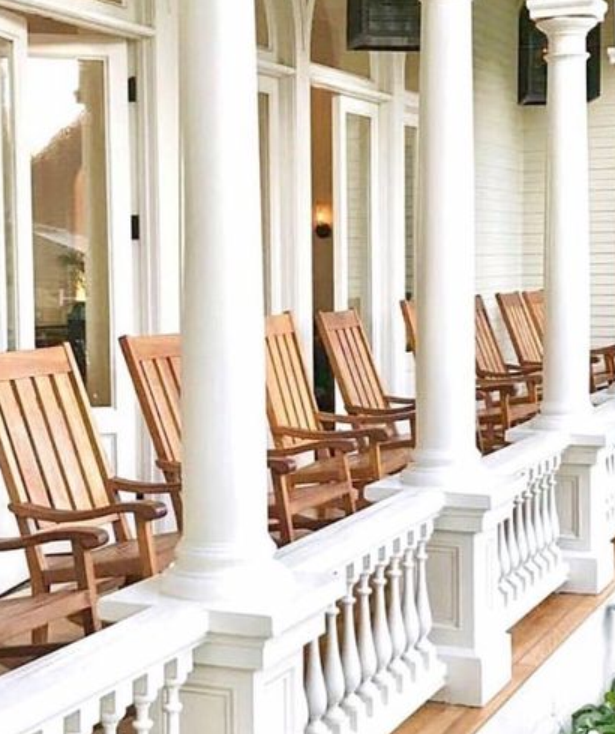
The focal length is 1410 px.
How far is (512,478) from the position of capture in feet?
13.7

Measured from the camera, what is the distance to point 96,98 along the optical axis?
572 centimetres

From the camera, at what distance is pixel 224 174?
2.79 meters

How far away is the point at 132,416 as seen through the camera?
5.84 meters

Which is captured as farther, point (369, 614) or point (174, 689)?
point (369, 614)

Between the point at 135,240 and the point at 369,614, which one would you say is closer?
the point at 369,614

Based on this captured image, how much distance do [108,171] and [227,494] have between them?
123 inches

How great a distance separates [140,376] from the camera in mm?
4950

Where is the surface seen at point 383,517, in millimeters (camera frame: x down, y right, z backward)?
(386, 195, -3613)

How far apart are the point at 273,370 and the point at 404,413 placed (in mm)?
576

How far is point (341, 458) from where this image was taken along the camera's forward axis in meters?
5.22

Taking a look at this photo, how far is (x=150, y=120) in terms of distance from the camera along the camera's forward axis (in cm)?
585

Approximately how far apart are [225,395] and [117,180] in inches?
121

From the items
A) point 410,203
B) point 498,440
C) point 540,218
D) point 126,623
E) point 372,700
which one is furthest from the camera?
point 540,218

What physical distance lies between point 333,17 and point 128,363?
11.1ft

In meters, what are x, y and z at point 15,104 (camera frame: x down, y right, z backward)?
(-0.94, -1.05, -5.14)

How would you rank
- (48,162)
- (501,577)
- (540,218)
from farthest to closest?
(540,218)
(48,162)
(501,577)

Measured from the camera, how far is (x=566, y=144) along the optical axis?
5214mm

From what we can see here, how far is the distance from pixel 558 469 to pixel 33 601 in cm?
236

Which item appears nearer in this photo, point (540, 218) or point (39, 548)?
point (39, 548)

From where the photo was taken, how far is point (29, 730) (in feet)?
7.37

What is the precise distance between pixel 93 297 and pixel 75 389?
1.25 metres

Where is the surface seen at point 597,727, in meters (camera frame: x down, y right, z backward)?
(1.24, 1.00, -4.78)
